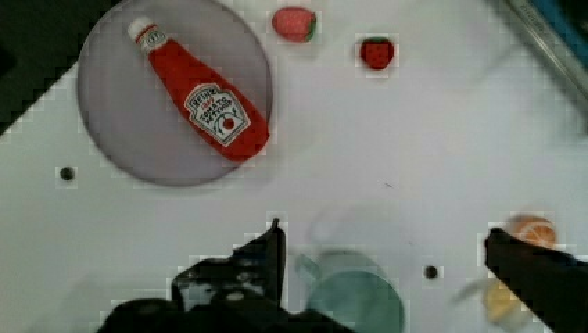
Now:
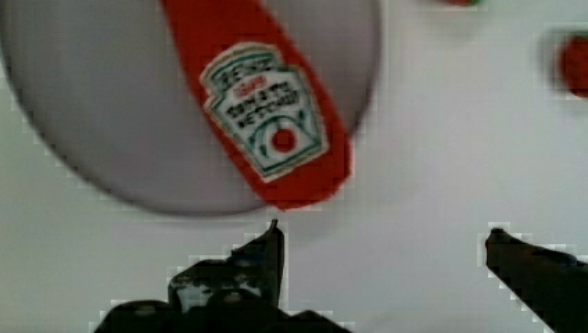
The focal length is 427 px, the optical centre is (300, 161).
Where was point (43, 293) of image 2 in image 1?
hidden
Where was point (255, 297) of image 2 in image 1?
on the gripper
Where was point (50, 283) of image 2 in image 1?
hidden
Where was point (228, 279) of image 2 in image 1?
on the gripper
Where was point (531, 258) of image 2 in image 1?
on the gripper
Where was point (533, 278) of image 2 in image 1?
on the gripper
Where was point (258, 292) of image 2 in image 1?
on the gripper
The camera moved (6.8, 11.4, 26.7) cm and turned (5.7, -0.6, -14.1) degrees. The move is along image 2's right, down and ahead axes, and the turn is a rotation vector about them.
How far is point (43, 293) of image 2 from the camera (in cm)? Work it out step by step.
Same point in image 1: hidden, so can't triangulate
Estimated depth ≈ 26.6 cm
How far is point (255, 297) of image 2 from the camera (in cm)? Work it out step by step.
Same point in image 1: it moves with the camera, so can't triangulate
Estimated depth ≈ 10.1 cm
